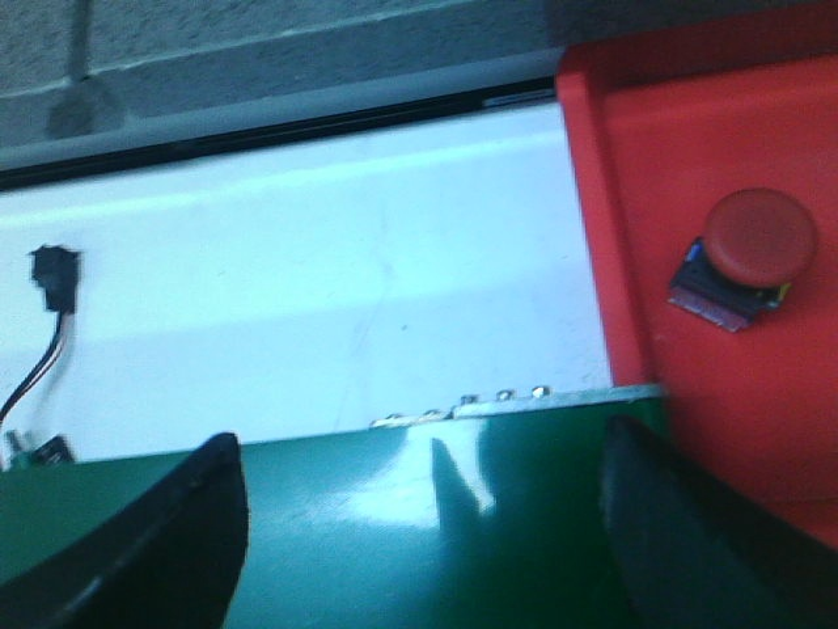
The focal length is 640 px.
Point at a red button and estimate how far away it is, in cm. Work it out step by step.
Position in the image: (761, 235)
Endpoints: (760, 189), (760, 287)
Apparent size = 287 - 189 = 98 px
Actual size: about 3.7 cm
Depth = focal length * actual size / apparent size = 640 * 3.7 / 98 = 24.2 cm
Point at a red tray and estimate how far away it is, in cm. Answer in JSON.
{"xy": [688, 117], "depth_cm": 33.1}
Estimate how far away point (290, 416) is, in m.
0.33
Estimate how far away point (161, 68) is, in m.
0.29
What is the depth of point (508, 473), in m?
0.23
